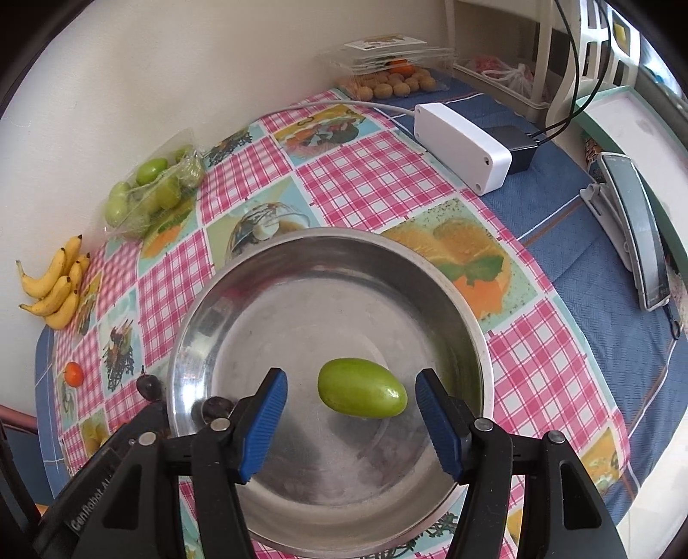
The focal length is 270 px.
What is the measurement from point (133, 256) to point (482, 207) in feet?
1.463

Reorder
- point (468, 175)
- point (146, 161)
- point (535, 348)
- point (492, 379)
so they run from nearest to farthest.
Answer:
point (492, 379)
point (535, 348)
point (468, 175)
point (146, 161)

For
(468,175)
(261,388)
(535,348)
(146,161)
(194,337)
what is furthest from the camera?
(146,161)

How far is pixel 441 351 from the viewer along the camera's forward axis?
166 millimetres

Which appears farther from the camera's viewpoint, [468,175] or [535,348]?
[468,175]

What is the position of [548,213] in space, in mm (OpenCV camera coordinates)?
(193, -87, 192)

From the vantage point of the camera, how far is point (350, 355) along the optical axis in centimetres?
18.6

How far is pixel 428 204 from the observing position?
218 millimetres

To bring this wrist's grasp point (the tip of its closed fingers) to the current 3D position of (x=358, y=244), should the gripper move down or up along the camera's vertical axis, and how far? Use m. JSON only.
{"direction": "up", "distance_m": 0.078}

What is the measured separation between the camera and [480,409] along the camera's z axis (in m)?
0.127

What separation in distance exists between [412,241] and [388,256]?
4.4cm

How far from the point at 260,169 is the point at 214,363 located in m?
0.227

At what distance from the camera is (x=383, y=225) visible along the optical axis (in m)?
0.219

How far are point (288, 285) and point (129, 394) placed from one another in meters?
0.237

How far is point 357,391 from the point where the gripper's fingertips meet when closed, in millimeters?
21

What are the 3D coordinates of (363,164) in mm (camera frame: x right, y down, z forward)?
(15, -144, 250)

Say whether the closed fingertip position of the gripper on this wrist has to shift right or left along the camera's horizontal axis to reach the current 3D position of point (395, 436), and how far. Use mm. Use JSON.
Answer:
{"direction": "right", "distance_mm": 30}

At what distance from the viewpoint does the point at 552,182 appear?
0.203 m

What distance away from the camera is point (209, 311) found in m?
0.195

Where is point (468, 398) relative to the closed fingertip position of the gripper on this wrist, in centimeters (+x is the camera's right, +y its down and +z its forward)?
(7.1, 2.1, 1.2)

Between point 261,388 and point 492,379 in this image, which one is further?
point 492,379

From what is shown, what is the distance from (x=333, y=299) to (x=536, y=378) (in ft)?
0.544

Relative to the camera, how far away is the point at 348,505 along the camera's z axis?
14.6 cm

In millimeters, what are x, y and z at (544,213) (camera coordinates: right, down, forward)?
(189, -87, 193)

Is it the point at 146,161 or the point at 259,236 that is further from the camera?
the point at 146,161

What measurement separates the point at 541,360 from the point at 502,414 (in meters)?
0.050

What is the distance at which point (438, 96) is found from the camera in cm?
28.7
